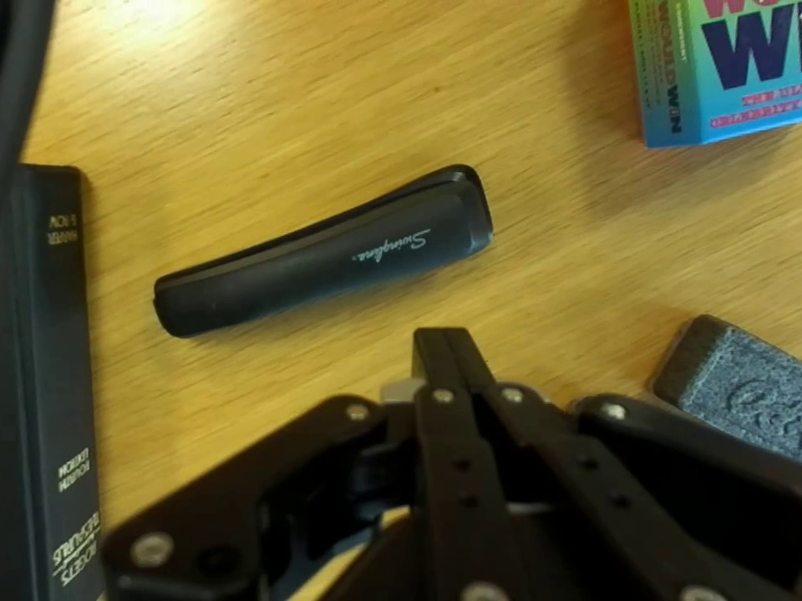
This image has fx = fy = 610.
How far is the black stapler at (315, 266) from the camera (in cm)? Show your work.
Real size ≈ 16.1 cm
Edge pixels: (162, 326), (486, 200)
Size in the image = √((486 − 162)² + (326 − 200)²) = 348 px
Distance = focal length × real size / size in the image = 610 × 16.1 / 348 = 28.2 cm
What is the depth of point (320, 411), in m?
0.121
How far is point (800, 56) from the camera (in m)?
0.253
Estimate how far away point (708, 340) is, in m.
0.313
